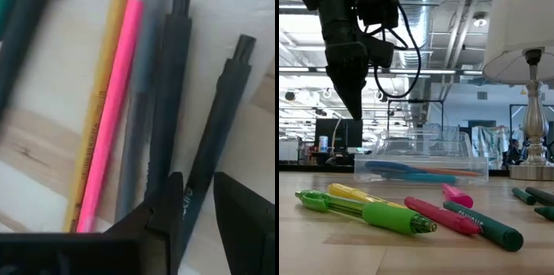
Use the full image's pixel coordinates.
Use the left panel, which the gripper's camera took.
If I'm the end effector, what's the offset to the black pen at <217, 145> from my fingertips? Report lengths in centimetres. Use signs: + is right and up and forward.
[+0.7, +1.7, +0.2]
